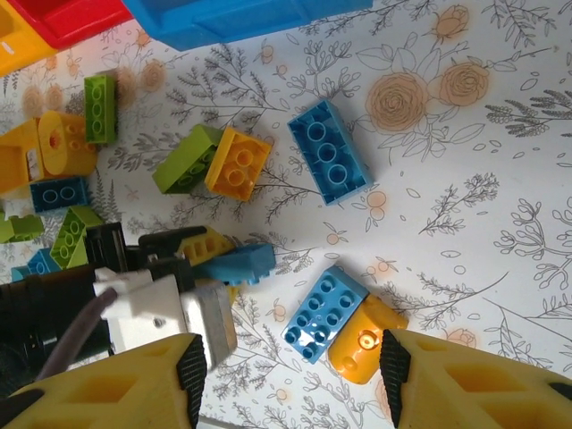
Poking the red bin located at (64, 22) so it moves away from the image's vertical centre line: right or left side?
A. right
B. left
Answer: A
Would the claim 'the green lego located at (183, 170) sits to the left of the lime green brick located at (16, 230) from the camera's view' be accurate?
A. yes
B. no
Answer: B
Which object has less sideways clearance from the picture's right border, the lime green brick located at (16, 230) or the green lego located at (183, 170)?
A. the green lego
B. the lime green brick
Answer: A
